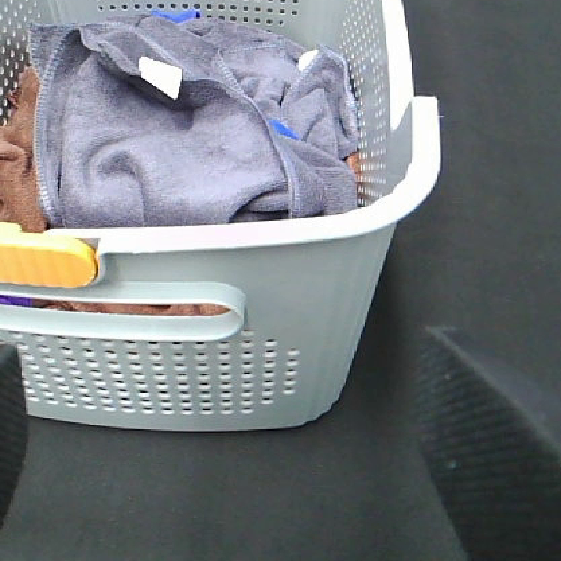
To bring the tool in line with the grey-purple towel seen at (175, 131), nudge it left.
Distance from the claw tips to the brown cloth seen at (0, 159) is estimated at 324 mm.
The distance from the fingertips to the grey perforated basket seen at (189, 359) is 180 mm.
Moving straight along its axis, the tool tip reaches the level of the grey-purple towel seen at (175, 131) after 326 mm.
